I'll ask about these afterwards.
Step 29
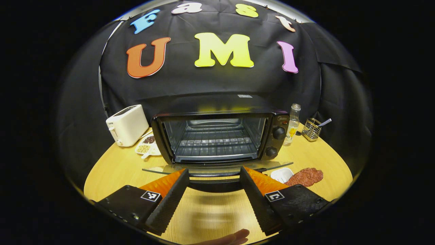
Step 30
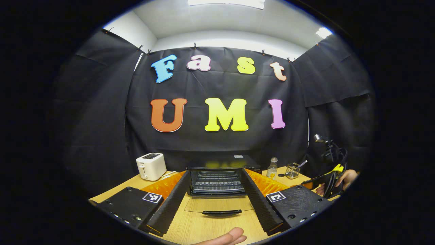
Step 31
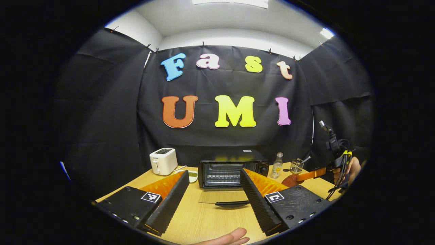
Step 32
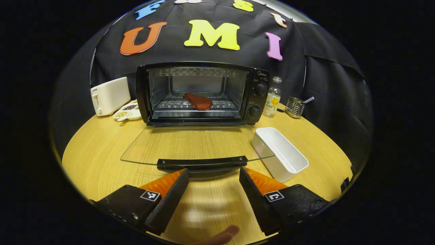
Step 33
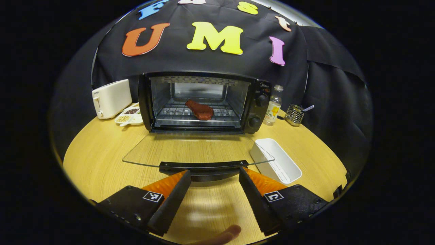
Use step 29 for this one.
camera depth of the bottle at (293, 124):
32.7 centimeters
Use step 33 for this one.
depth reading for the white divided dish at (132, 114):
35.8 centimeters
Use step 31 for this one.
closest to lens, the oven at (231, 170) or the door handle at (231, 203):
The door handle
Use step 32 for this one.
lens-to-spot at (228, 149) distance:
24.6 centimeters
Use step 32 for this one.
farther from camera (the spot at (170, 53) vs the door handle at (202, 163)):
The spot at (170, 53)
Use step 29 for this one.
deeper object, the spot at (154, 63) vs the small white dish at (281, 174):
The spot at (154, 63)
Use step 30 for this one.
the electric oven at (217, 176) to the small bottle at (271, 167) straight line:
31.8 centimeters
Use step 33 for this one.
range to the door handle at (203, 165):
15.4 centimeters
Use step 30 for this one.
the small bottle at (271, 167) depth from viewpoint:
48.3 centimeters
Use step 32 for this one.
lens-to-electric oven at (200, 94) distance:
45.5 centimeters
